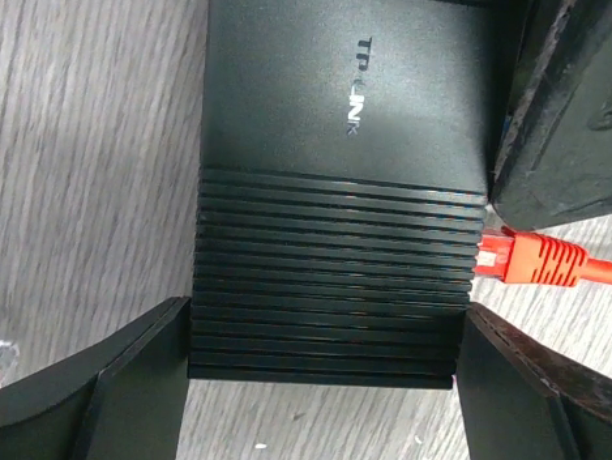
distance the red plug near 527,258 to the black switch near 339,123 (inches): 2.5
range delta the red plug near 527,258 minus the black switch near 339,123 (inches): 1.0
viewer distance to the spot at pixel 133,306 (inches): 6.0
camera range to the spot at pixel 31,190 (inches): 5.6
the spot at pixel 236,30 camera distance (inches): 4.3
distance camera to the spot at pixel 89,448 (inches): 3.3
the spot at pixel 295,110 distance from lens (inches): 4.5
